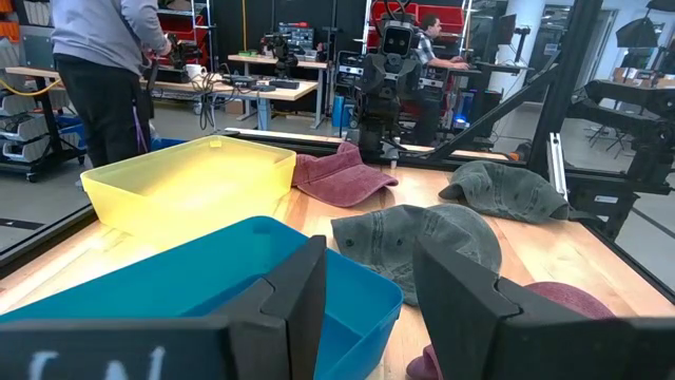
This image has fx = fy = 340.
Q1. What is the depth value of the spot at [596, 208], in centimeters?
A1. Around 75.7 centimeters

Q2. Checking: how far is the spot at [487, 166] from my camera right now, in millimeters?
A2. Around 638 millimeters

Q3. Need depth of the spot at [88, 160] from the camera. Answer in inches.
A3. Around 117.4 inches

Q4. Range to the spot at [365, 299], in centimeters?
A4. Around 30.7 centimeters

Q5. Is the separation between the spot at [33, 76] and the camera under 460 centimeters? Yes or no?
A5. Yes

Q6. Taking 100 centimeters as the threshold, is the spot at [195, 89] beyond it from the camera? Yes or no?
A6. Yes

